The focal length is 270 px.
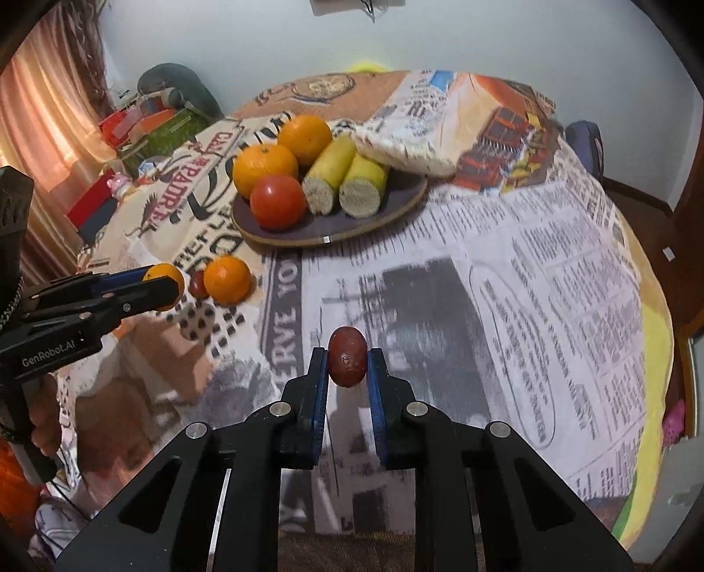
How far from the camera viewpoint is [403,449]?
67 millimetres

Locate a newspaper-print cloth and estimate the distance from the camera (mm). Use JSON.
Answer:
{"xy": [506, 273], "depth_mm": 170}

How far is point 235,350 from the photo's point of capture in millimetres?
170

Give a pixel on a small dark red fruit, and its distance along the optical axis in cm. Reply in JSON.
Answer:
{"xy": [199, 284], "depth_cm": 20.3}

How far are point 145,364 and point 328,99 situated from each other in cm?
51.7

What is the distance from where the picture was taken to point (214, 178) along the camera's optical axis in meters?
0.333

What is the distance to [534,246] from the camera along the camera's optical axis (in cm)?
17.6

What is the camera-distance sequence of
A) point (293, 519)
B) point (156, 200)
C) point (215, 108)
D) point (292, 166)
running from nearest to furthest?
point (293, 519), point (292, 166), point (156, 200), point (215, 108)

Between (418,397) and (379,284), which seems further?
(379,284)

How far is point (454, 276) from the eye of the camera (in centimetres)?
18.0

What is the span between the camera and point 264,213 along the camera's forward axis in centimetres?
21.0

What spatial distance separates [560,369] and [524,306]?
0.164 feet

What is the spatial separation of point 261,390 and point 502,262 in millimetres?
186

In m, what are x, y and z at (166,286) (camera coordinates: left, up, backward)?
(0.109, 0.003, -0.142)

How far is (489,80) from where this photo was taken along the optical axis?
1.154ft

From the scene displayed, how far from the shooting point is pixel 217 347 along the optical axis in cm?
17.5

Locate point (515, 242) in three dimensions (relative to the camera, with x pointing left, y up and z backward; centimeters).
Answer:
(-13.5, 3.9, -18.2)

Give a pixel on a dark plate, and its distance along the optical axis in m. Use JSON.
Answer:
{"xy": [378, 216], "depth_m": 0.215}

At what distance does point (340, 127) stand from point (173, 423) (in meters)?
0.418

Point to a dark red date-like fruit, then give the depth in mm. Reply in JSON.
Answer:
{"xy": [347, 362], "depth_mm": 112}

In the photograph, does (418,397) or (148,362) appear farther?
(148,362)
